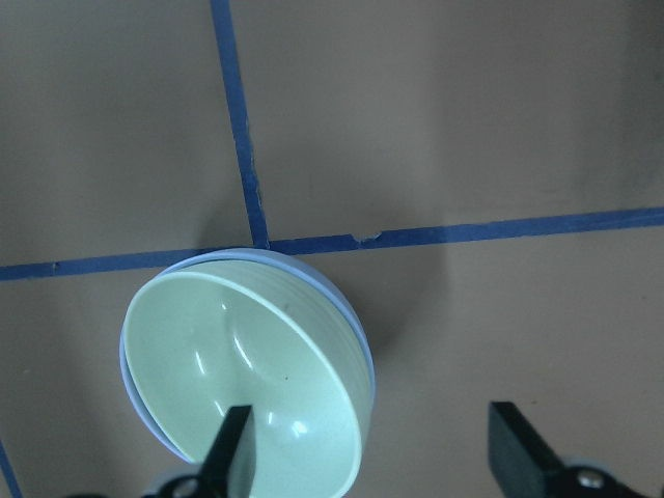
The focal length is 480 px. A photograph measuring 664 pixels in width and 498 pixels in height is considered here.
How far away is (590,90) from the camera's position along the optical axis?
23.1 centimetres

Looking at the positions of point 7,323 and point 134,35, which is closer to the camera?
point 134,35

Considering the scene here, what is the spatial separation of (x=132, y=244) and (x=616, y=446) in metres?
0.317

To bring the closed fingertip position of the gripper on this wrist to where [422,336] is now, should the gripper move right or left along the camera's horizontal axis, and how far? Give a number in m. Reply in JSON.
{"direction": "right", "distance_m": 0.040}

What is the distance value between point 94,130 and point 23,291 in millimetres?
125

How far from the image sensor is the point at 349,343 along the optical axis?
0.756 feet

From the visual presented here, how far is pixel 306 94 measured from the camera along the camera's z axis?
0.251 meters

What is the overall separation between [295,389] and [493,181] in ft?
0.532

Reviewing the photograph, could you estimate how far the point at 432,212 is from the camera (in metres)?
0.260

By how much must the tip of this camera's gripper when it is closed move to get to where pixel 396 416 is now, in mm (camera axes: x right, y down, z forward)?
(28, 47, 142)

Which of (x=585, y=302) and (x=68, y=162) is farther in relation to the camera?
(x=68, y=162)

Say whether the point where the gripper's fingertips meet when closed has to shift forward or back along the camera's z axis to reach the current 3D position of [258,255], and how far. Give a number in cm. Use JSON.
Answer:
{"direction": "forward", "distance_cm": 9.0}

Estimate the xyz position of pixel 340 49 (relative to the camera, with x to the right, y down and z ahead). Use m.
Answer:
(0.004, -0.101, 0.242)

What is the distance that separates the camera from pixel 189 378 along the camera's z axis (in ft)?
0.892

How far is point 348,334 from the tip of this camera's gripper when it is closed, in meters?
0.076

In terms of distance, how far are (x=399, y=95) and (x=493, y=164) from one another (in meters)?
0.060

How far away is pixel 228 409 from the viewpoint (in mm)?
287

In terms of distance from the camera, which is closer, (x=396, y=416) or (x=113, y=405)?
(x=396, y=416)

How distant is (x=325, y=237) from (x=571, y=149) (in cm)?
13.5

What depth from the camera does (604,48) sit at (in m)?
0.224

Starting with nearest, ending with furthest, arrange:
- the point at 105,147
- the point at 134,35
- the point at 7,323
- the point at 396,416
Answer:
the point at 134,35
the point at 105,147
the point at 396,416
the point at 7,323

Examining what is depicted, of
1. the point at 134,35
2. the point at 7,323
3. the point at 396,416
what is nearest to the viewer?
the point at 134,35

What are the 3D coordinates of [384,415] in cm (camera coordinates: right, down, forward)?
(3.2, 10.4, 30.4)

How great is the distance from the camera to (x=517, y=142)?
0.243 m

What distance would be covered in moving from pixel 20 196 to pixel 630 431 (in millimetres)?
395

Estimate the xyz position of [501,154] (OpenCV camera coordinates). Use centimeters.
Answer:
(8.6, -4.9, 24.6)

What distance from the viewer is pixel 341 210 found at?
0.879ft
